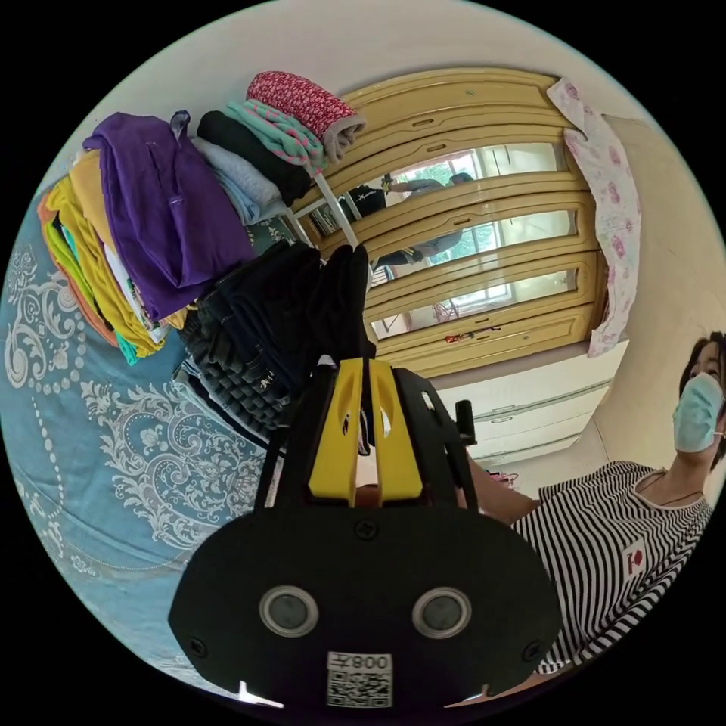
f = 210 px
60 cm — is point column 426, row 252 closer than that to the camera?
No
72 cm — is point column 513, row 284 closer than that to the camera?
No
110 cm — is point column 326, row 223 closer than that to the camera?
Yes
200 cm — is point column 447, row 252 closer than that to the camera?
Yes
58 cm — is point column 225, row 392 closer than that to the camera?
Yes
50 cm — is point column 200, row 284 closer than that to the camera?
Yes
